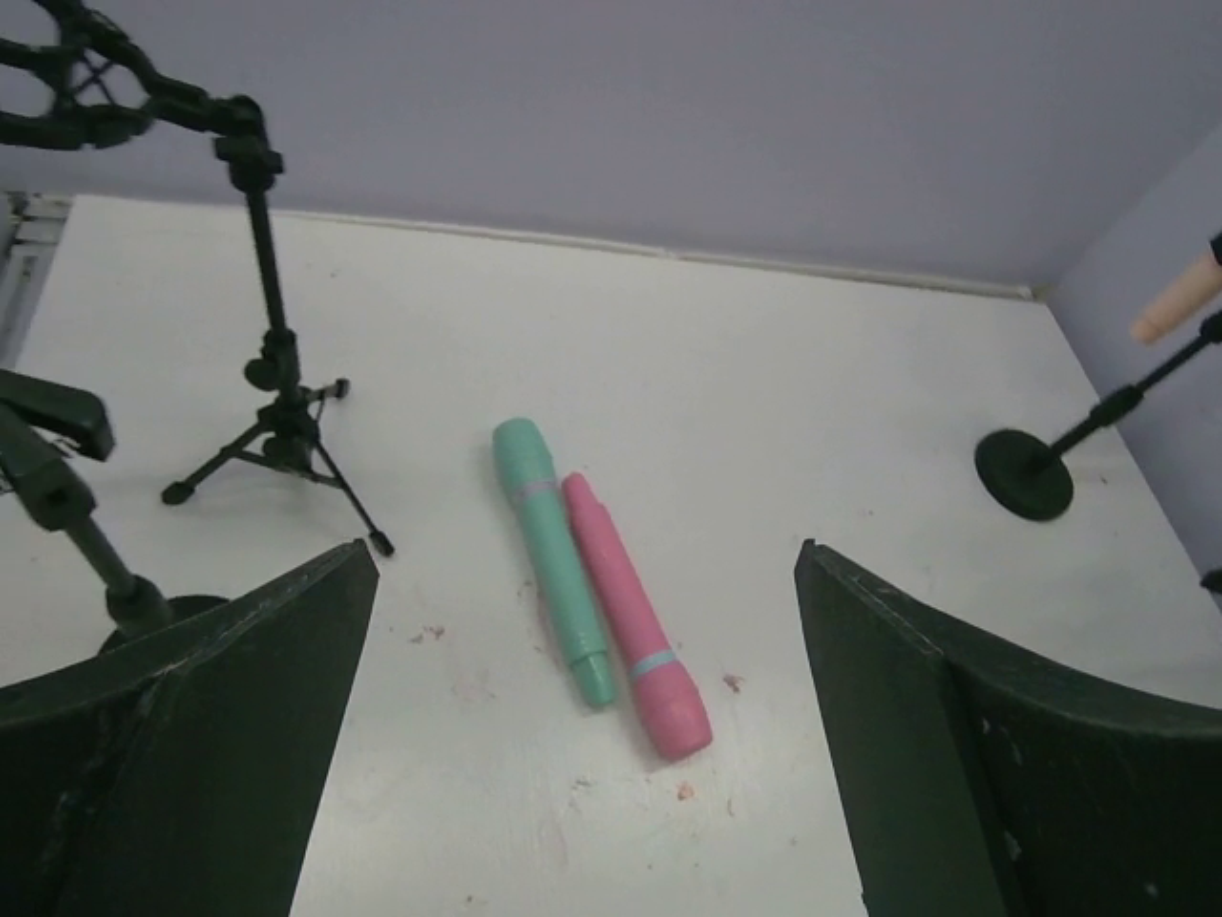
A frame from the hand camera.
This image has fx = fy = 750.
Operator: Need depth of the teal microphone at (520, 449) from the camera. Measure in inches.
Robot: 23.5 inches
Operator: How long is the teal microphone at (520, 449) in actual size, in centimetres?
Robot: 23.4 centimetres
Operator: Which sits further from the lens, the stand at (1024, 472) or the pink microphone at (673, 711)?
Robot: The stand
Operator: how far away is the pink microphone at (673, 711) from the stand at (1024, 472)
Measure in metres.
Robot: 0.494 metres
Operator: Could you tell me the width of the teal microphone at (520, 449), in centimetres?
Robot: 3.5 centimetres
